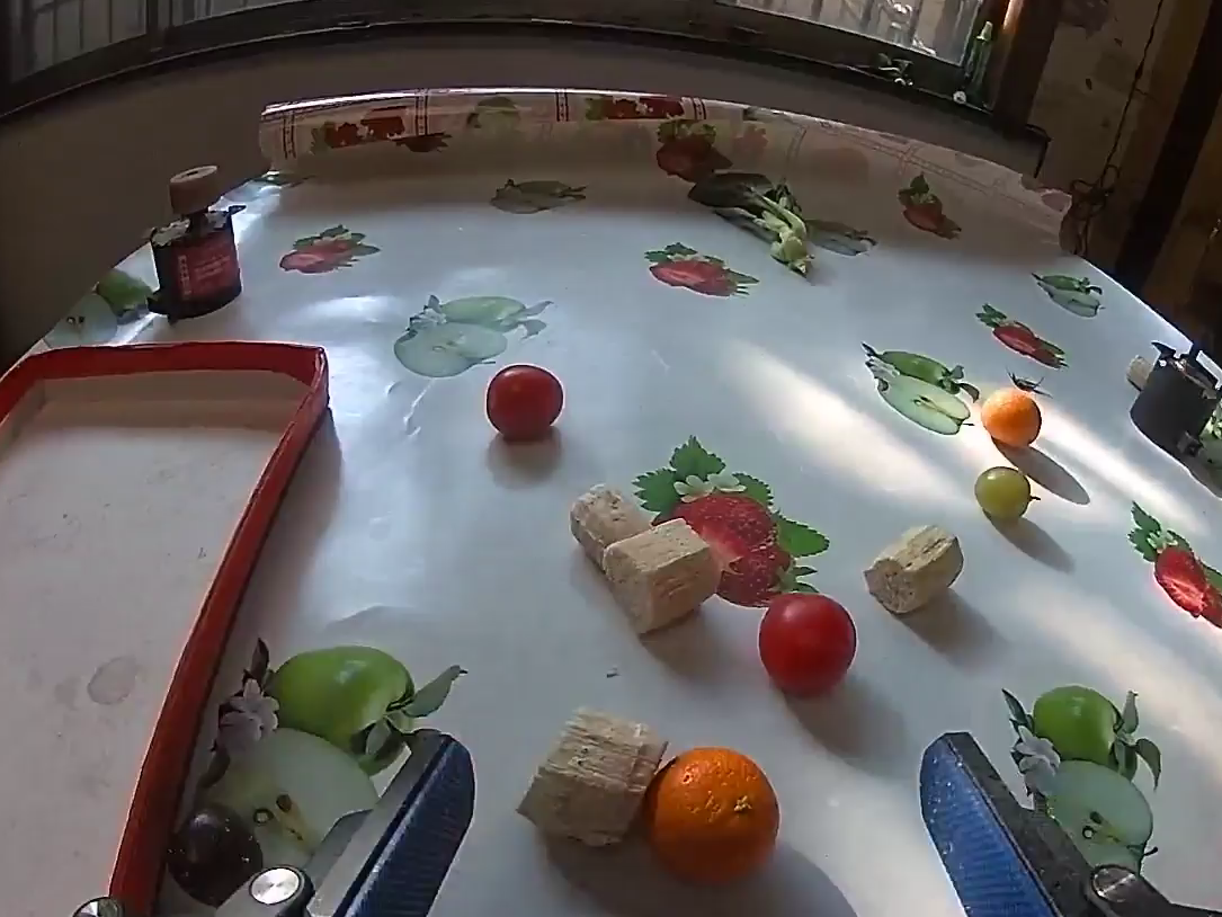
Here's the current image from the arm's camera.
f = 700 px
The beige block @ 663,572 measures 35 mm across.
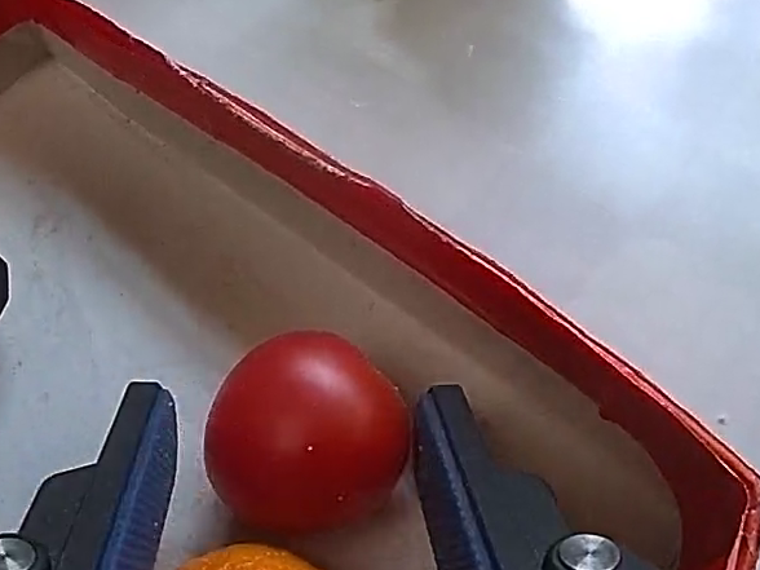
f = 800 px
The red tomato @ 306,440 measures 31 mm across.
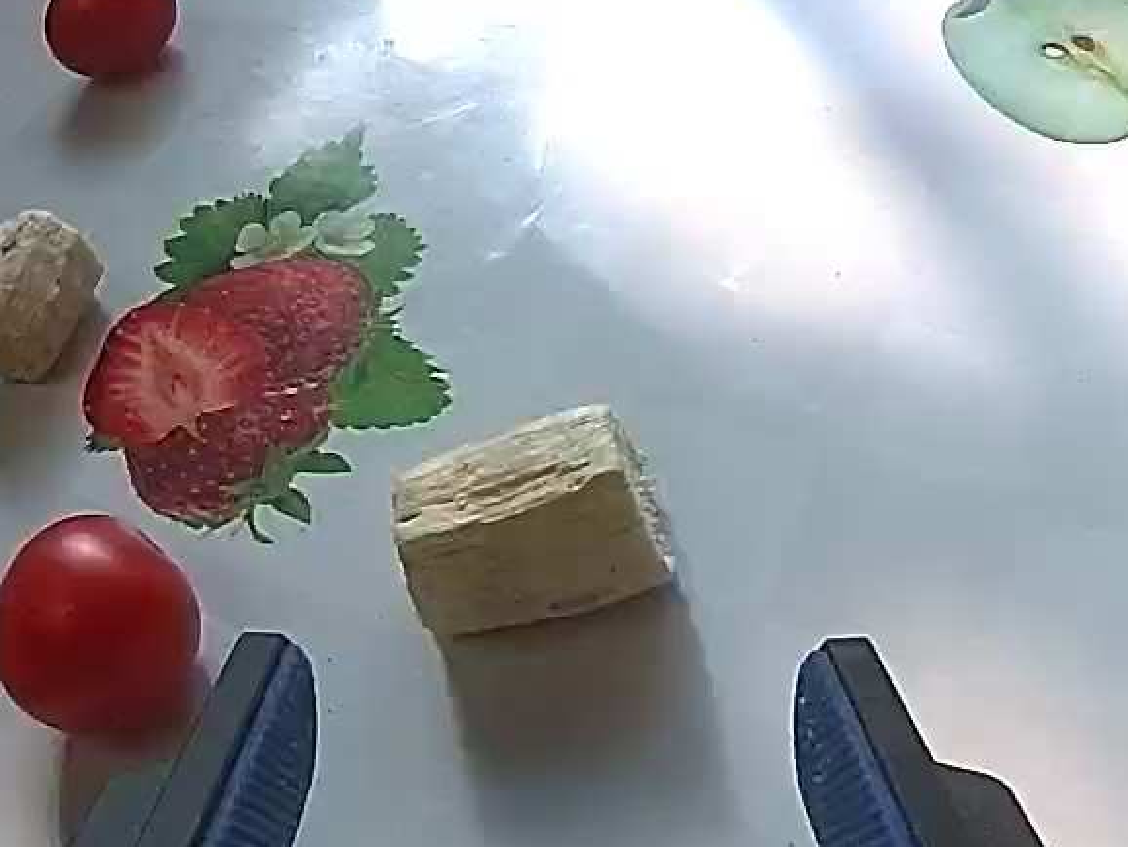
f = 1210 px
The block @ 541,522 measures 36 mm across.
